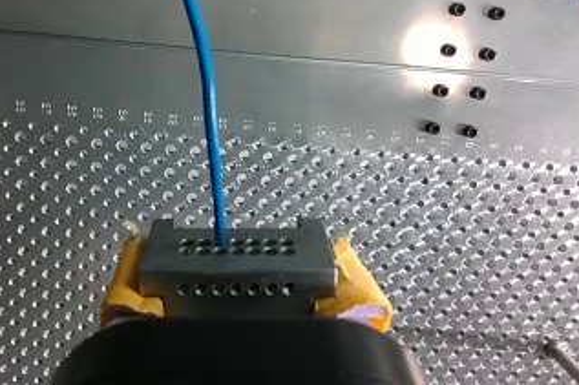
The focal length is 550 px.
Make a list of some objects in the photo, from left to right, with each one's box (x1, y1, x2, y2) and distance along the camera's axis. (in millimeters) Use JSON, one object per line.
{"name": "black screw", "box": [447, 2, 466, 16], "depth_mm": 408}
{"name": "black screw", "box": [488, 7, 506, 20], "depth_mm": 408}

